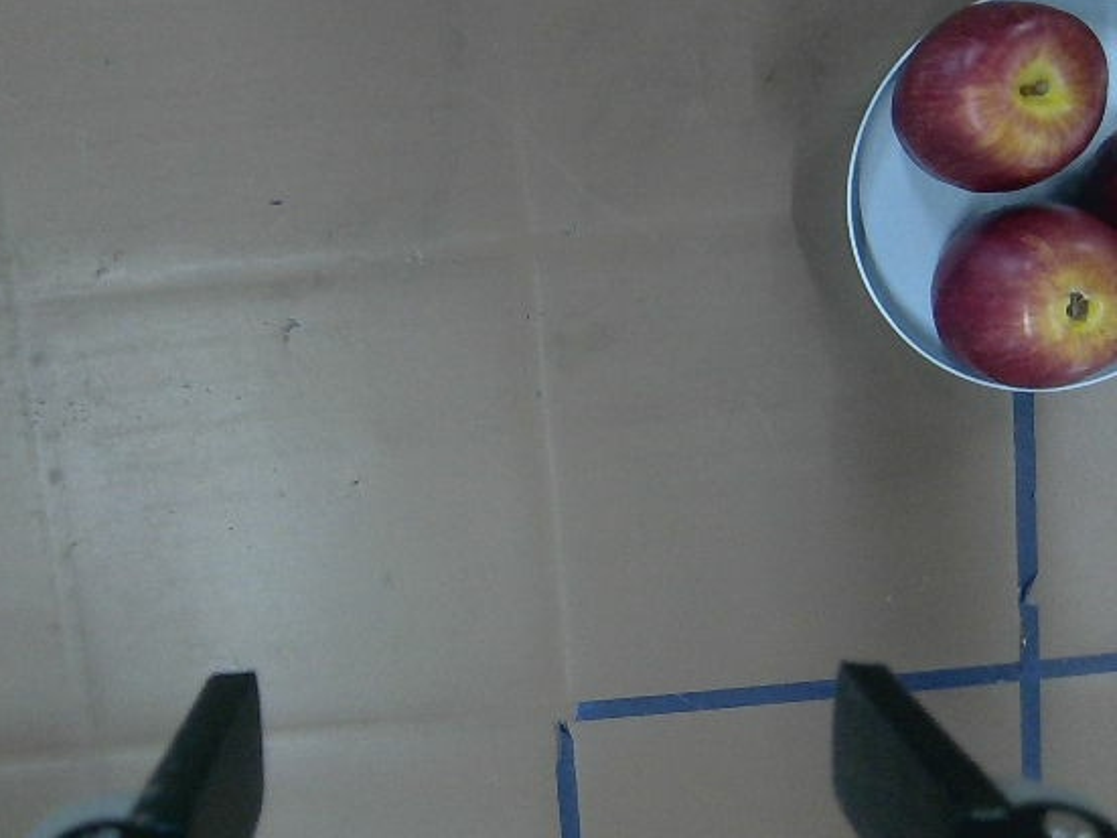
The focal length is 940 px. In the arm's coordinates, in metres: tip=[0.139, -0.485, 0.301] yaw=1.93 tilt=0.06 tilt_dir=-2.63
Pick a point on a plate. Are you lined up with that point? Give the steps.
Plate: at (903, 214)
Where the gripper would land: (508, 443)
Error right in the picture: about 0.187 m
Error up in the picture: about 0.105 m
Picture right, in the arm's axes = (cos(yaw), sin(yaw)) = (cos(1.93), sin(1.93)) = (-0.352, 0.936)
Picture up, in the arm's axes = (-sin(yaw), cos(yaw)) = (-0.936, -0.352)
Move = error right * picture right + error up * picture up = 0.187 * (-0.352, 0.936) + 0.105 * (-0.936, -0.352) = (-0.164, 0.138) m
Target = tip + move = (0.139, -0.485) + (-0.164, 0.138) = (-0.025, -0.347) m
Distance to move = sqrt((-0.164)^2 + 0.138^2) = 0.214 m
Lined up (within 0.02 m)? 0.214 >= 0.02, so no
